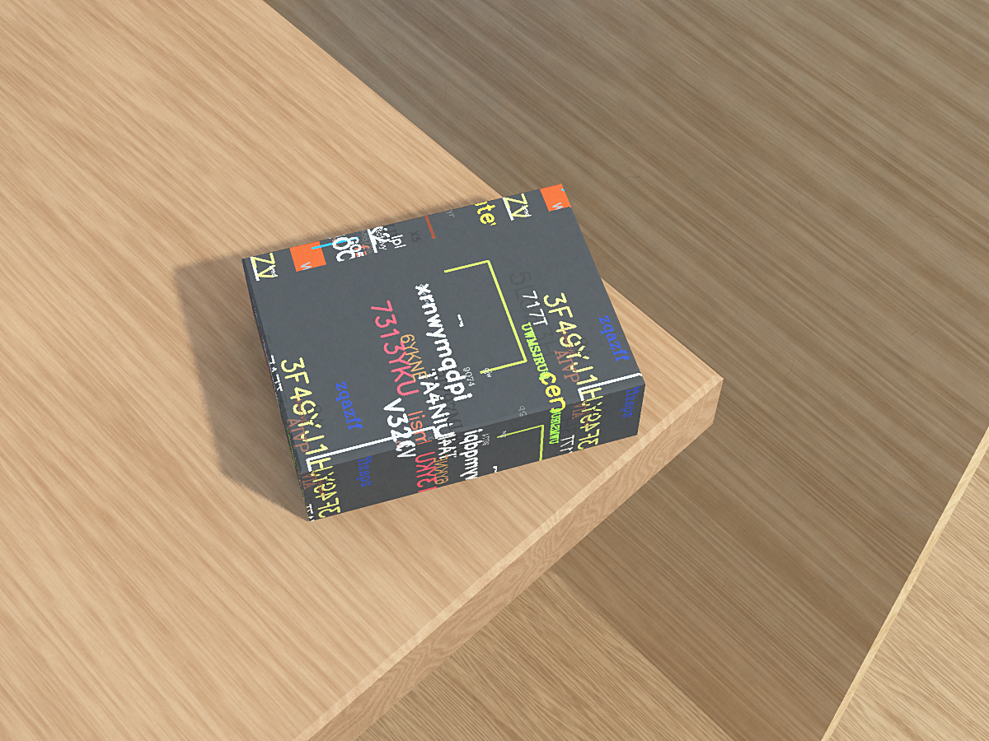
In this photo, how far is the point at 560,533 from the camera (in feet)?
1.446

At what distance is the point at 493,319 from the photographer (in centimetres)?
43.2

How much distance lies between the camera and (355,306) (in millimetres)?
434

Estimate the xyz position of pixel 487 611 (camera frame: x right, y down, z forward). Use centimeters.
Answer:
(-0.2, 6.7, 43.8)

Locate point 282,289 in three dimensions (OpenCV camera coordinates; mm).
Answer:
(-59, -23, 437)

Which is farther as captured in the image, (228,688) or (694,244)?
(694,244)

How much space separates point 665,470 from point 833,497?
0.180 m

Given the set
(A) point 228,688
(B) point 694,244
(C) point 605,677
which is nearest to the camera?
(A) point 228,688

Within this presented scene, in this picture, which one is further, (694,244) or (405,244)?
(694,244)

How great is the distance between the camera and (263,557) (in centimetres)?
42.4

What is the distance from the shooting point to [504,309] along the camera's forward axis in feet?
1.423

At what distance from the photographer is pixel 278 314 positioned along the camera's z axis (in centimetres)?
43.2

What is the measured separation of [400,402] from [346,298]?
0.037 meters

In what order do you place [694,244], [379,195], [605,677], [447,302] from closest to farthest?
[447,302], [379,195], [694,244], [605,677]

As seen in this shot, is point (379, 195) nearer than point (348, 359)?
No

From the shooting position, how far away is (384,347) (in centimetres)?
42.7

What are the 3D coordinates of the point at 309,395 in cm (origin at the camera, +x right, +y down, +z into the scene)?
(-4.9, 0.7, 41.8)

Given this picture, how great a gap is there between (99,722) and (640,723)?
1.015m

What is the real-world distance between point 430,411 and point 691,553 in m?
0.800

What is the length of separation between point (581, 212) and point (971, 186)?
12.90 inches

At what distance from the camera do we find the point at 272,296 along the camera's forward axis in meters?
0.436

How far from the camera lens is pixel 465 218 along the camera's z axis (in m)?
0.451

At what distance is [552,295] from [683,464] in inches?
27.01
